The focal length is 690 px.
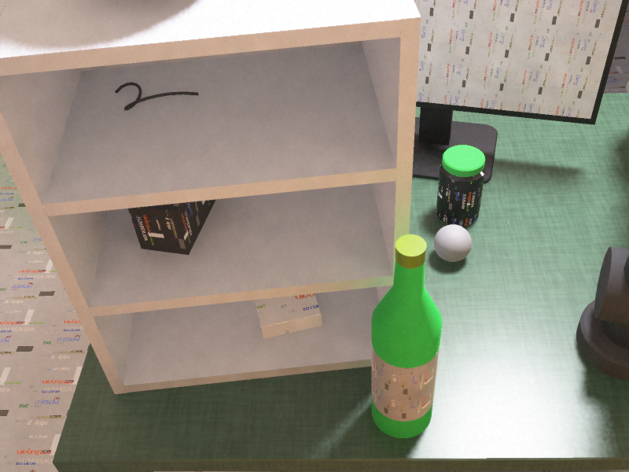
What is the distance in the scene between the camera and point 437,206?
1112 mm

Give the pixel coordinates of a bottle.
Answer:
(405,346)

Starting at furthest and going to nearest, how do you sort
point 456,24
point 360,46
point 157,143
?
point 456,24
point 360,46
point 157,143

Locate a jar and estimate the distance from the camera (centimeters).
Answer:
(461, 185), 104.2 centimeters

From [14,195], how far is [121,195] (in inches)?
70.65

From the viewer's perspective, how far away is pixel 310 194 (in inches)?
36.07

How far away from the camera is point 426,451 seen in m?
0.83

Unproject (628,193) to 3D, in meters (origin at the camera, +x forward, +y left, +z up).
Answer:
(1.143, -0.522, 0.071)

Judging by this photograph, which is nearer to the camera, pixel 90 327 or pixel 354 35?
pixel 354 35

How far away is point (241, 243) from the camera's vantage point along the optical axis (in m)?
0.86

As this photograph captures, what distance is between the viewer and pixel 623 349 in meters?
0.88

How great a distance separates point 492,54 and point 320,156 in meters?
0.51

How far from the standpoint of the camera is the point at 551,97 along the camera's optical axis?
1114 mm

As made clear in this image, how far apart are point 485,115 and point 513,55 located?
0.25 m

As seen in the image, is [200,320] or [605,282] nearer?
[605,282]

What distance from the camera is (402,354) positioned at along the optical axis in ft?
2.39

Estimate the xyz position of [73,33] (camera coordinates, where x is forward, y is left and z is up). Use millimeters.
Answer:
(595, 209, 175)

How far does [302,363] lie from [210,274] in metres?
0.19

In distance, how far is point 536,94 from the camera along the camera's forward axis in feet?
3.67

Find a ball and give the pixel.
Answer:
[452, 243]
